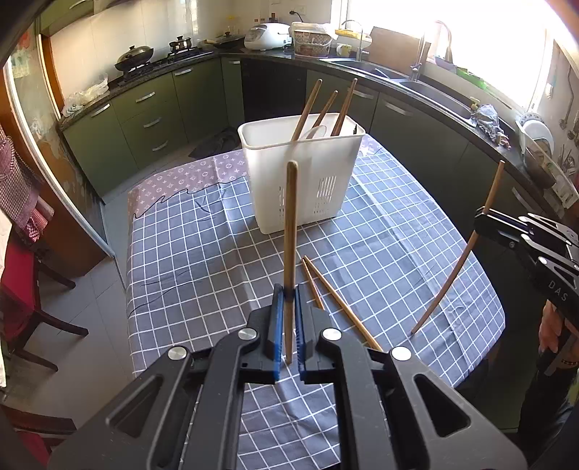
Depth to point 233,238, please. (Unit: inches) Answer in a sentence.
The camera is separated from point 233,238 by 13.3 in.

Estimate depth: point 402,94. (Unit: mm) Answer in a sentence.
Looking through the camera, point 402,94 is about 633 mm away.

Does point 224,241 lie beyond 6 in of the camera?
Yes

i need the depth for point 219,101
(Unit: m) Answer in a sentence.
Point 219,101 has a depth from the camera of 1.547 m.

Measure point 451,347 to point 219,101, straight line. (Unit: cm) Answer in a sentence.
Measured point to point, point 451,347 and point 219,101 are 201.7 cm apart.

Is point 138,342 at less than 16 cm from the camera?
No

